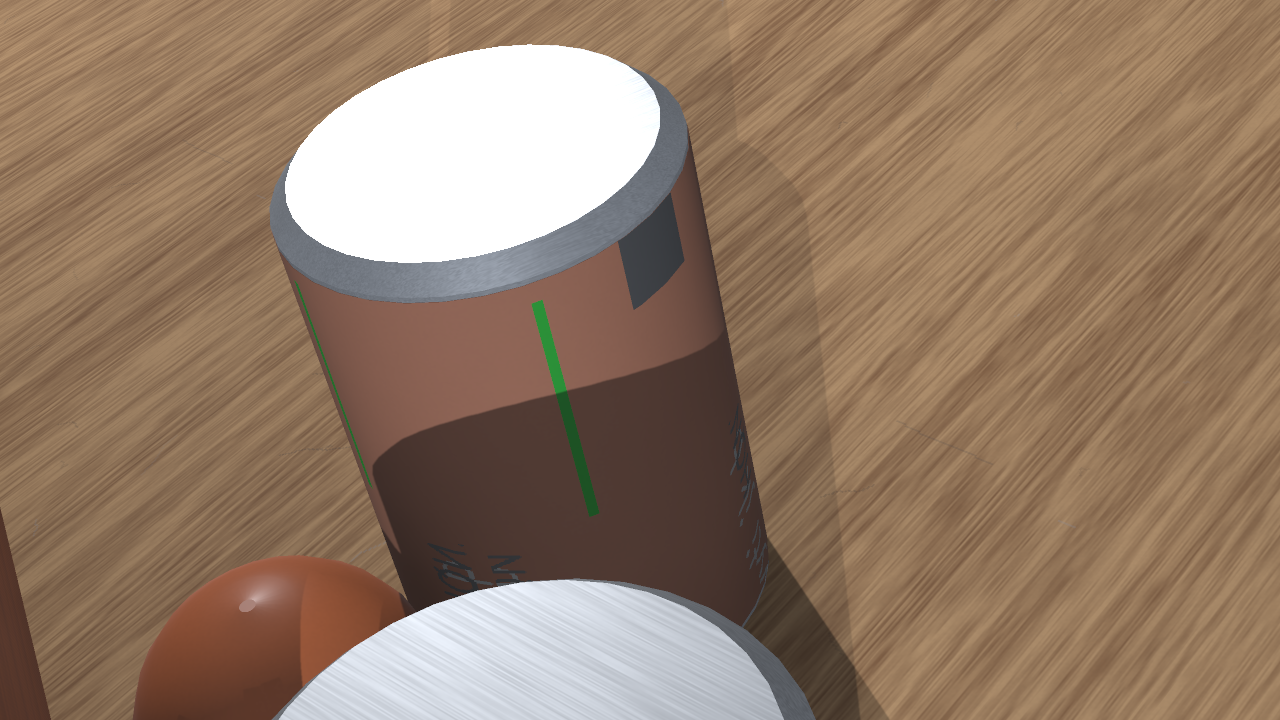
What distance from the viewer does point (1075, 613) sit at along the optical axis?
36.9cm

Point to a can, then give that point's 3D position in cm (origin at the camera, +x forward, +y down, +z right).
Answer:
(527, 328), at (30.9, -0.5, -1.8)

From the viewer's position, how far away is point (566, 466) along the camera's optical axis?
328 mm

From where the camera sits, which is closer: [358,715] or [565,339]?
[358,715]

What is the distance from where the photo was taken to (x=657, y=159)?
0.318m

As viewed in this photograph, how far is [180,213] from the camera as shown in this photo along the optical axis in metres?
0.541

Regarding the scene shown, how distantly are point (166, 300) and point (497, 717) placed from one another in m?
0.305

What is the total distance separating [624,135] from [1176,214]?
0.619 feet

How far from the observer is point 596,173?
0.316 m

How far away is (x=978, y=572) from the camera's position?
382 mm

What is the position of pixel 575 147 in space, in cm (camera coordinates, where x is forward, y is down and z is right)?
(32.3, -3.6, -1.1)

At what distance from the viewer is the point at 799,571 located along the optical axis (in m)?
0.391

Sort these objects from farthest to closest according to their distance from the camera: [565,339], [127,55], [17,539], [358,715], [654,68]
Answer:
[127,55] → [654,68] → [17,539] → [565,339] → [358,715]

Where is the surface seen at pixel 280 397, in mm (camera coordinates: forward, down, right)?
(467, 9, -88)

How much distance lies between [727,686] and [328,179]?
14.0 cm

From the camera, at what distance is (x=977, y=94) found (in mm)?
515

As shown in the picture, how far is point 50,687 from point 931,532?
187mm

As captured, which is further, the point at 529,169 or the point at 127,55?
the point at 127,55
